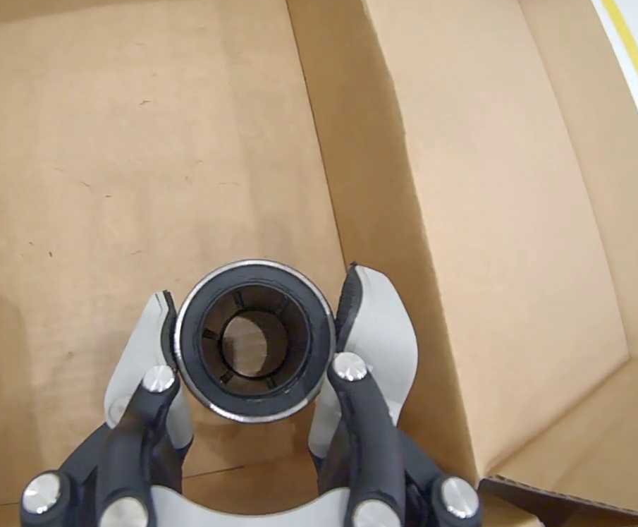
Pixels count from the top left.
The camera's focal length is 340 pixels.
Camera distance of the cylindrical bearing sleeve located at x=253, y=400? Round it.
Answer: Approximately 10 cm.
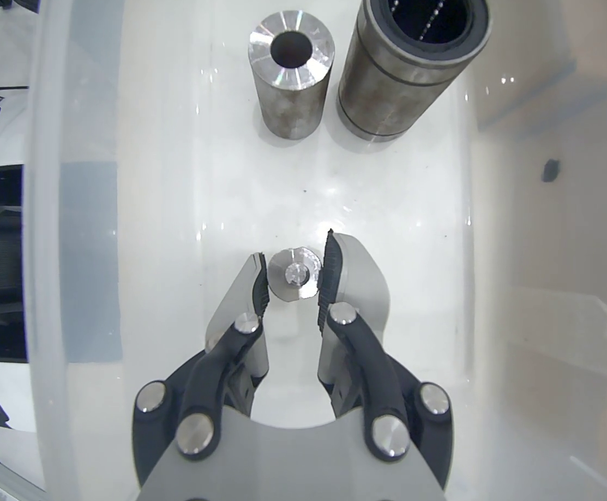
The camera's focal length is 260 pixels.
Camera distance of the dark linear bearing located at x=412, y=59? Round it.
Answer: Approximately 9 cm.
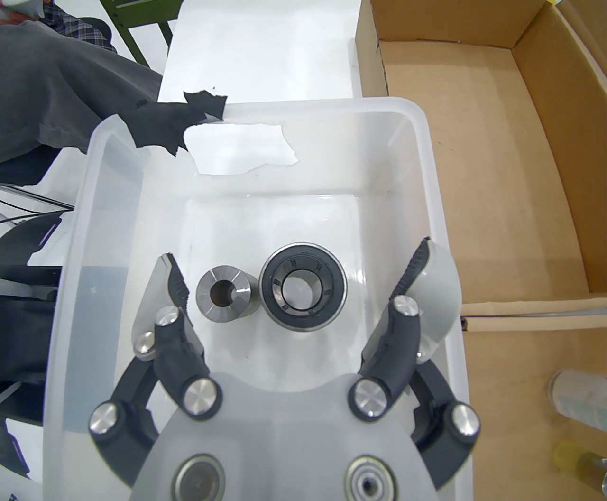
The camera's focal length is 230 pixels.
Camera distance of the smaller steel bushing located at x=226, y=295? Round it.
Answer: Approximately 16 cm.
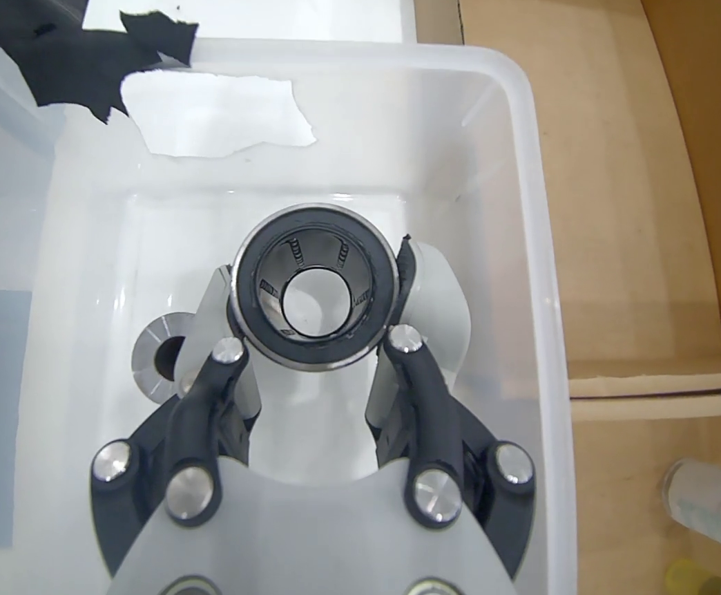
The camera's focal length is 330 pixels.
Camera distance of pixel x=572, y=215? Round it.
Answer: Approximately 21 cm.
